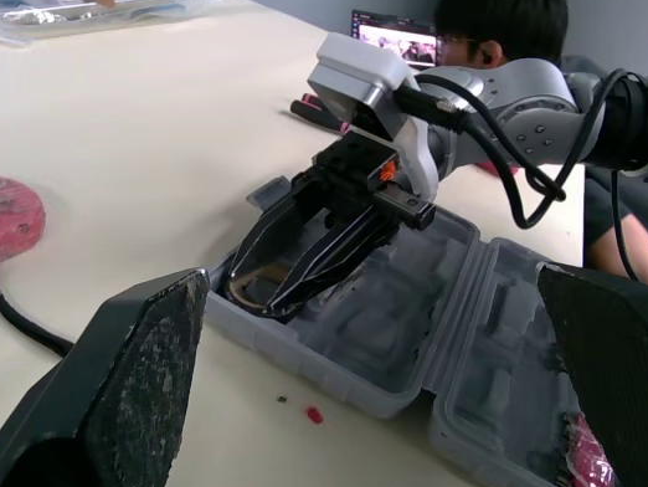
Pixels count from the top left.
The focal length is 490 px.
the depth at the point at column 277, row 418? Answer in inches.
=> 8.2 in.
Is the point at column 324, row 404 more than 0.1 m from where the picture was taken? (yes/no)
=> Yes.
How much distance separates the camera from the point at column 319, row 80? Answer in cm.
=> 22.0 cm.
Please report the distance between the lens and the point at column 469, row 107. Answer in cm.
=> 23.7 cm.
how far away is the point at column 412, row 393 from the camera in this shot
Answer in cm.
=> 21.4 cm.
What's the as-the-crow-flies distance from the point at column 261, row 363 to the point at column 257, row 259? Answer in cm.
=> 5.5 cm.
